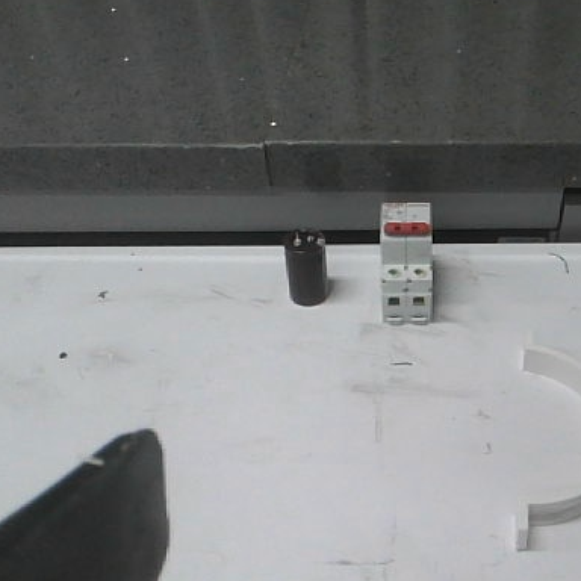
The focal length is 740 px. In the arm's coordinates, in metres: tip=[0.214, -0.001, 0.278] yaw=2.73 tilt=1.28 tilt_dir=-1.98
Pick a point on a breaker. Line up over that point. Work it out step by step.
Breaker: at (404, 220)
Where the gripper would land: below the picture
Error right in the picture ≈ 0.000 m
Error up in the picture ≈ 0.358 m
Picture right, in the arm's axes = (cos(yaw), sin(yaw)) = (cos(2.73), sin(2.73)) = (-0.916, 0.400)
Picture up, in the arm's axes = (-sin(yaw), cos(yaw)) = (-0.400, -0.916)
Move = error right × picture right + error up × picture up = 0.000 × (-0.916, 0.400) + 0.358 × (-0.400, -0.916) = (-0.143, -0.328) m
Target = tip + move = (0.214, -0.001) + (-0.143, -0.328) = (0.071, -0.329) m
Distance to move = √((-0.143)² + (-0.328)²) = 0.358 m
Lined up before the move (within 0.02 m)? 0.358 ≥ 0.02, so no
